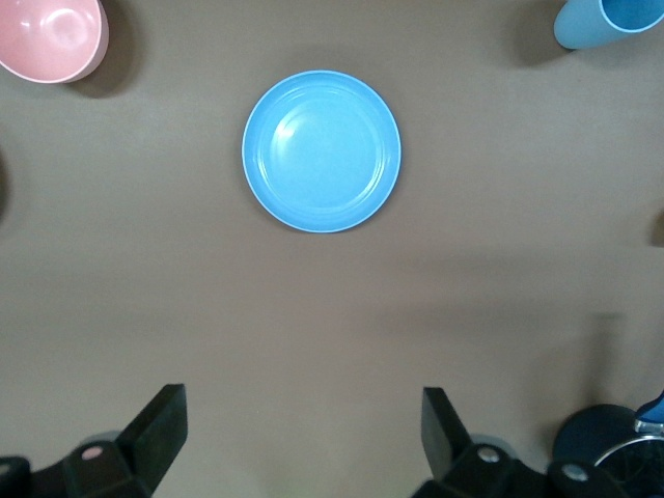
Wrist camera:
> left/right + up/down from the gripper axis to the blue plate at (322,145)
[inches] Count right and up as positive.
(-0.1, 6.0)
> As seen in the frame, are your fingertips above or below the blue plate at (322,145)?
below
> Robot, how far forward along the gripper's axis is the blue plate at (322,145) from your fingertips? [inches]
14.5
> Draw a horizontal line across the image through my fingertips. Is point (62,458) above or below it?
below
